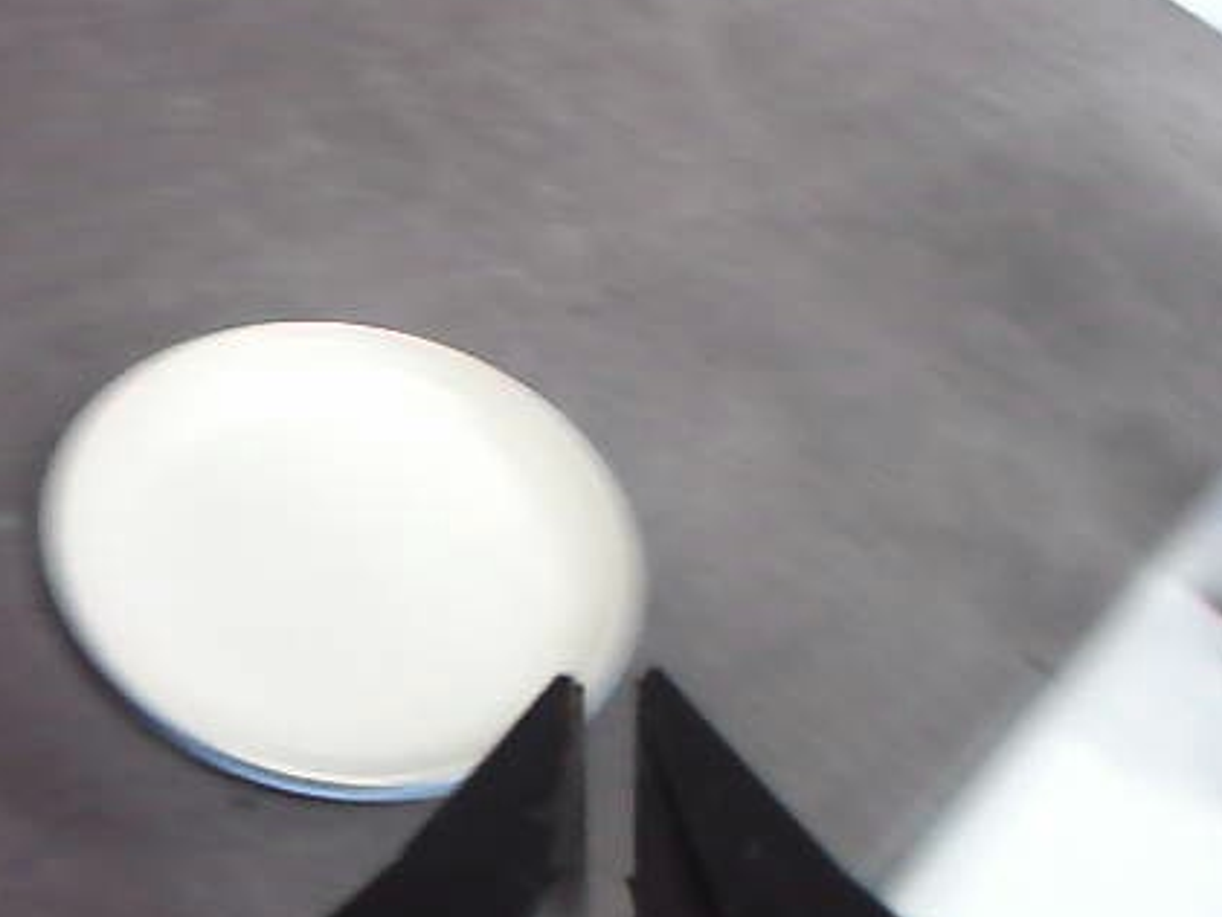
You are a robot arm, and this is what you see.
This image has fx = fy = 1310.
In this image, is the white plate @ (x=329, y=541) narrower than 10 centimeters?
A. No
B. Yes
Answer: A. No
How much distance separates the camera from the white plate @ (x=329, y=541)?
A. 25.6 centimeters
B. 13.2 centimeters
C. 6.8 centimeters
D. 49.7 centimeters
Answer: D. 49.7 centimeters
